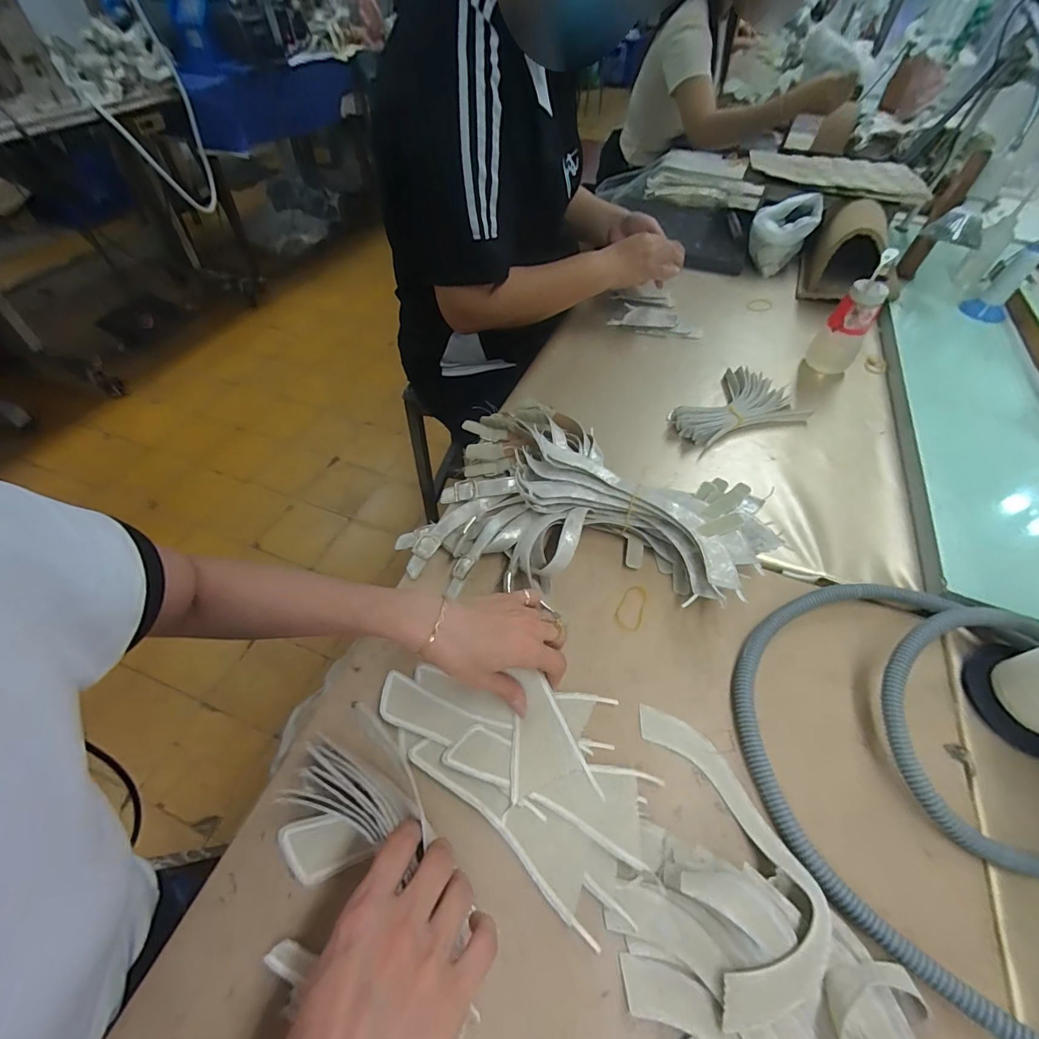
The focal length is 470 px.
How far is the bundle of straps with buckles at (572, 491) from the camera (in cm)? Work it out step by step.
Opposite edges: (395, 545), (758, 566)
True size ≈ 41.6 cm
Apparent size = √((758 − 395)² + (566 − 545)²) = 364 px
Distance = focal length × true size / apparent size = 470 × 41.6 / 364 = 53.7 cm
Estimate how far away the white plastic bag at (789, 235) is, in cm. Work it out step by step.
Opposite edges: (818, 192), (758, 274)
True size ≈ 19.8 cm
Apparent size = √((818 − 758)² + (274 − 192)²) = 102 px
Distance = focal length × true size / apparent size = 470 × 19.8 / 102 = 91.2 cm
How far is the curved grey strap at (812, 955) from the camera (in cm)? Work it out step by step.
Opposite edges: (660, 710), (750, 1031)
True size ≈ 24.7 cm
Apparent size = √((750 − 660)² + (1031 − 710)²) = 333 px
Distance = focal length × true size / apparent size = 470 × 24.7 / 333 = 34.9 cm
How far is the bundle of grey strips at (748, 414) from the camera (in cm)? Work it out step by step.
Opposite edges: (668, 423), (790, 390)
True size ≈ 18.1 cm
Apparent size = √((790 − 668)² + (423 − 390)²) = 126 px
Distance = focal length × true size / apparent size = 470 × 18.1 / 126 = 67.5 cm
